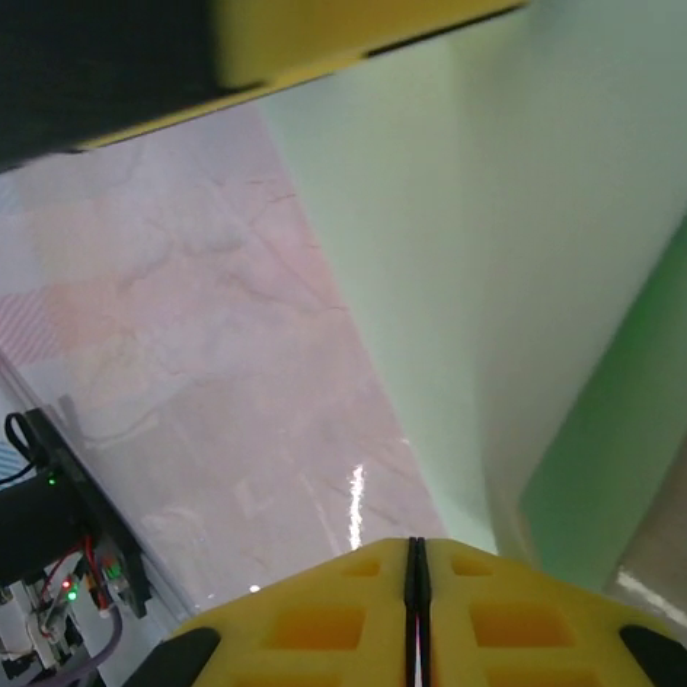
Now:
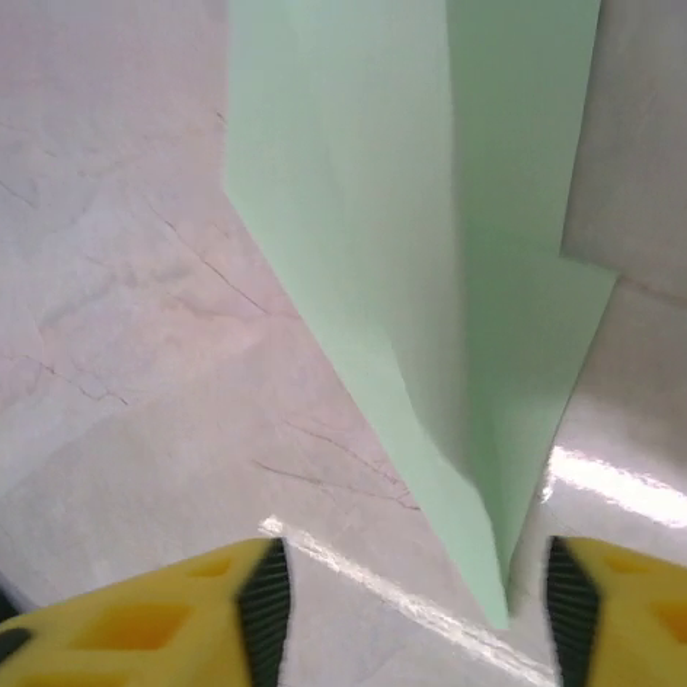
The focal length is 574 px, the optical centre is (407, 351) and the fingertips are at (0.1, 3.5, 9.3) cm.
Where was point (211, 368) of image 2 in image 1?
[272, 360]
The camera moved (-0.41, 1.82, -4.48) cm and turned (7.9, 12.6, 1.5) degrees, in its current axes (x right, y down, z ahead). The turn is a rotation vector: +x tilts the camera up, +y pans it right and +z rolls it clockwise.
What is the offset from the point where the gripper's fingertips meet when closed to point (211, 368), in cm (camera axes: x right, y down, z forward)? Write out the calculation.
Match in image 1: (272, 360)
Lens distortion: small
With the camera's turn undone = (272, 360) rotated by (-7.9, -12.6, -1.5) degrees = (128, 450)
Shift in x = 128 − 211 = -83 px
Pixels from centre = 128 − 407 = -279 px
Depth = (focal length × move right − pixels from centre × move ahead) / shift = (574 × (-0.41) − (-279) × (-4.48)) / (-83) = (-235.34 − 1249.92) / (-83) = -1485.26 / (-83) = 17.9 cm
Right of the camera = (x − centre x) × depth / focal length = (211 − 407) × 17.9 / 574 = -6.1 cm
Down from the camera = (y − centre y) × depth / focal length = (368 − 351) × 17.9 / 574 = 0.5 cm
Offset = (right, down, depth) − fingertips = (-6.1, 0.5, 17.9) − (0.1, 3.5, 9.3) = (-6.2, -3.0, 8.6) cm
Would the fingertips close on that exact spot? no
